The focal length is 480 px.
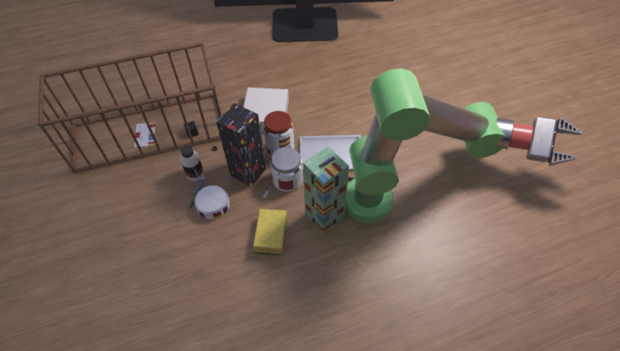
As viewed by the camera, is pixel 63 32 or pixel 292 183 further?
pixel 63 32

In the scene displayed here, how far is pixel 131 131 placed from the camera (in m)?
1.235

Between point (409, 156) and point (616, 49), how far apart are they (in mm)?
833

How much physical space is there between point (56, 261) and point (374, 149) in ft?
2.623

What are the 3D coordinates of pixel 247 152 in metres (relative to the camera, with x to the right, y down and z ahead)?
(-0.150, -0.055, 1.158)

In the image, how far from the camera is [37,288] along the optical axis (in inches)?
43.87

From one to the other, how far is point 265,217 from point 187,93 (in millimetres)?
359

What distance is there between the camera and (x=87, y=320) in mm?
1070

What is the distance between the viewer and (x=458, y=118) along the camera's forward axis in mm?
1044

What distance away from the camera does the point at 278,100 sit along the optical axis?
54.34 inches

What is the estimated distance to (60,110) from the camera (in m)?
1.431

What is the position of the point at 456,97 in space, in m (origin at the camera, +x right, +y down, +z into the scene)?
(0.438, -0.233, 1.439)

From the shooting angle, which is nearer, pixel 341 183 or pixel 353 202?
pixel 341 183

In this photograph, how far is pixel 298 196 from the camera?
124.8 cm

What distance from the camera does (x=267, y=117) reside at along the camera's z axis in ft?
4.045

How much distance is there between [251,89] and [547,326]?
96.9 centimetres

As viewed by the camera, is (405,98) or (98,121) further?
(98,121)
